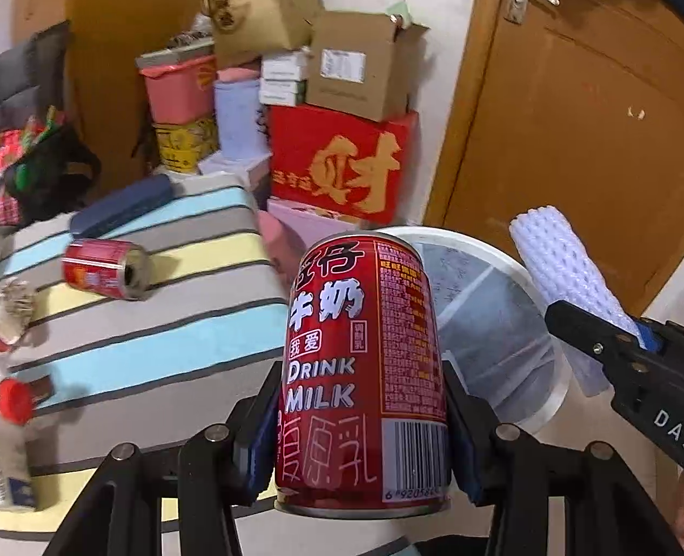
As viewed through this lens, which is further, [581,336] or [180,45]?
[180,45]

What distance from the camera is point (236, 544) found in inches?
1.84

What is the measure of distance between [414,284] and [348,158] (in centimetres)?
79.2

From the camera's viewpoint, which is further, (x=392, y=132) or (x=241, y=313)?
(x=392, y=132)

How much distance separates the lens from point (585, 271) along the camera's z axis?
0.436 ft

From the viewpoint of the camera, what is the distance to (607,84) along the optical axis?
503mm

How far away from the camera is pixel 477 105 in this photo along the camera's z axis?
71.3 centimetres

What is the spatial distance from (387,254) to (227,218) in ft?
0.924

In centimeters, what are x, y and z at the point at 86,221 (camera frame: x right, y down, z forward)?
(-29.6, -6.5, 29.5)

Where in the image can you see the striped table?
(162, 336)

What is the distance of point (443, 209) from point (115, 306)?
89.8 centimetres

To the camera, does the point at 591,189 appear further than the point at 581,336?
Yes

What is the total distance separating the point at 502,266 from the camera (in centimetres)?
31.5

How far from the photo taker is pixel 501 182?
0.816 m

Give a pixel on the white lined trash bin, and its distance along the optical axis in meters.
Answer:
[497,329], 0.328 meters

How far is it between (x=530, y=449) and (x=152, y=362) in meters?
0.238

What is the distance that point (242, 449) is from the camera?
7.1cm

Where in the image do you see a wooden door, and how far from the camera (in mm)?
(611, 147), 594 mm

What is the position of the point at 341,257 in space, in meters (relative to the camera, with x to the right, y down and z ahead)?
(0.000, -0.006, 0.101)

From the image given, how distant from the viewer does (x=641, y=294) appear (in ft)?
2.536

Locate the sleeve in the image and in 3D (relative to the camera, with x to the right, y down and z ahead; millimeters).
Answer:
[563,281], at (109, 2, 138)

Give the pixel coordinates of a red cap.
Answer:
(16,401)

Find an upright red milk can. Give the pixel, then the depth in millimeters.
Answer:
(363, 368), 81 millimeters
